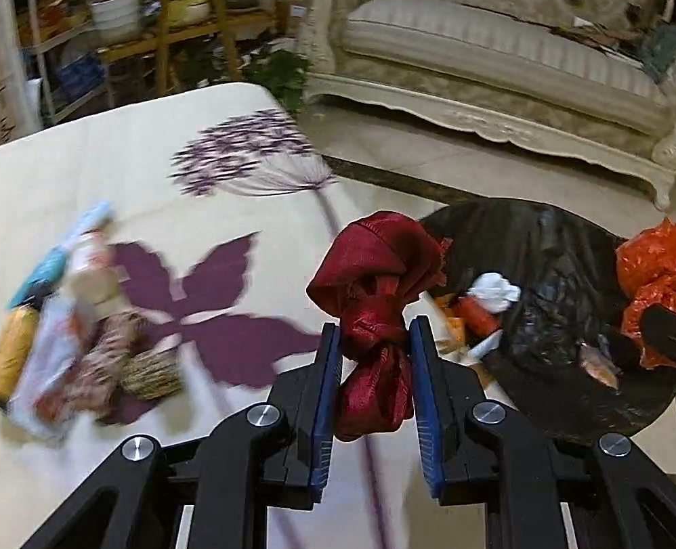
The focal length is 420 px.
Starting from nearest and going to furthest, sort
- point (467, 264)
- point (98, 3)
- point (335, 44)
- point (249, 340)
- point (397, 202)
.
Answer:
point (249, 340) < point (467, 264) < point (98, 3) < point (397, 202) < point (335, 44)

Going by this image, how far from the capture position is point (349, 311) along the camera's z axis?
0.388ft

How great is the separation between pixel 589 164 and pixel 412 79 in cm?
85.2

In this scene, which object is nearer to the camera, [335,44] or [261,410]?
[261,410]

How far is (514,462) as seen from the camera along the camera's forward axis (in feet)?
0.206

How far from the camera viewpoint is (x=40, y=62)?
883 mm

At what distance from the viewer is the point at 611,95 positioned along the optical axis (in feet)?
3.664

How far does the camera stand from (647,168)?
1.263m

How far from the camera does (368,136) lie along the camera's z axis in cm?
152.6

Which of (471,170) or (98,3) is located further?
(471,170)

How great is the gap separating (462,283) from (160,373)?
12.77 inches

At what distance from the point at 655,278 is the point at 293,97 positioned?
53.93 inches

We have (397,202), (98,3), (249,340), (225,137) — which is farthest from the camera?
(397,202)

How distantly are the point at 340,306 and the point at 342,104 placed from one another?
1.723 m

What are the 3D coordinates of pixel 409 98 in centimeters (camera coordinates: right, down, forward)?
(26.3, -66.0, 144.8)

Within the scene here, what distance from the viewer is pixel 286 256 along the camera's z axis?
0.226 metres

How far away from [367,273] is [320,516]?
0.312ft

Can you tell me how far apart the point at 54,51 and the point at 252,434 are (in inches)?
57.05

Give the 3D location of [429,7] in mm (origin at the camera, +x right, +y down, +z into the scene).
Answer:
(328, -993, 1290)

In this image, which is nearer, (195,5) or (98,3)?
(98,3)

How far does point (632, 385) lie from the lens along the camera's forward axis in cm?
29.0

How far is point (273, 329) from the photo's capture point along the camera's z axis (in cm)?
19.4

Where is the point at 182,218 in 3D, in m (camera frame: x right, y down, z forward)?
(-0.097, -0.033, 0.245)
